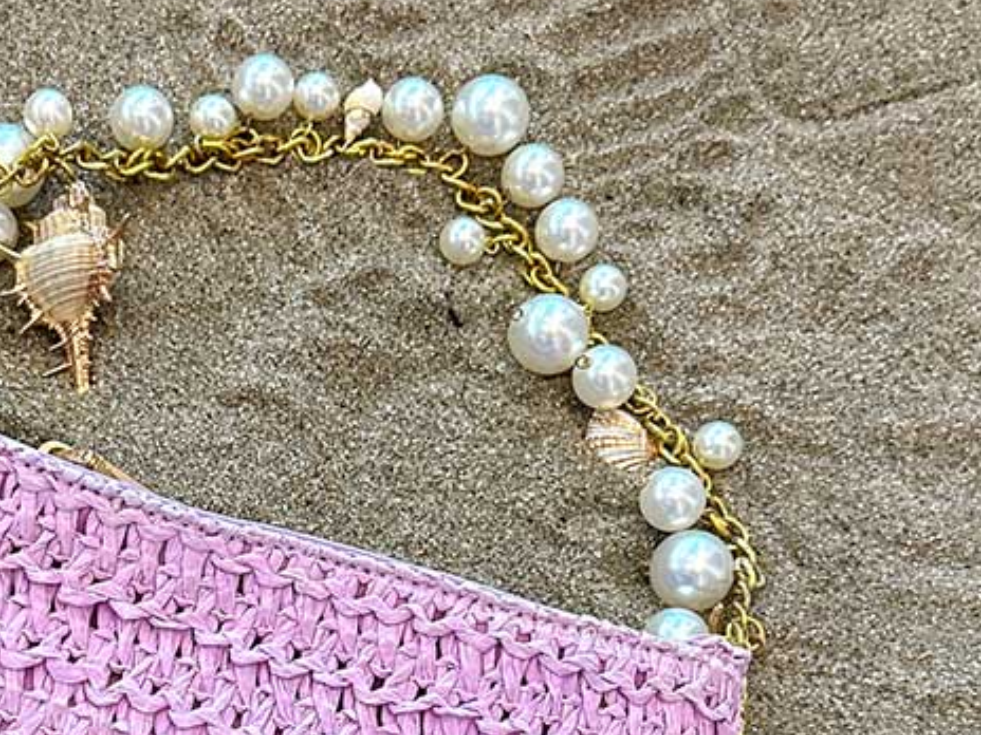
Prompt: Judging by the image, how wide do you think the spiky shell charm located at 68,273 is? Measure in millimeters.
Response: Around 26 millimeters.

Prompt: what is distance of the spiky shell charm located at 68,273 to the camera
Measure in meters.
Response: Around 0.502 meters.

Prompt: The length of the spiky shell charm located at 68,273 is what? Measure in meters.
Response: Around 0.053 meters.

